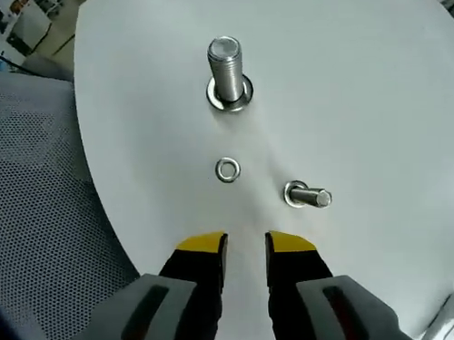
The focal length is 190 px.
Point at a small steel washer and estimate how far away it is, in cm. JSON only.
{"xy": [226, 161], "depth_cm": 15.0}
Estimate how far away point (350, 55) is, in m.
0.168
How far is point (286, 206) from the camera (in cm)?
14.3
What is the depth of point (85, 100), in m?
0.169
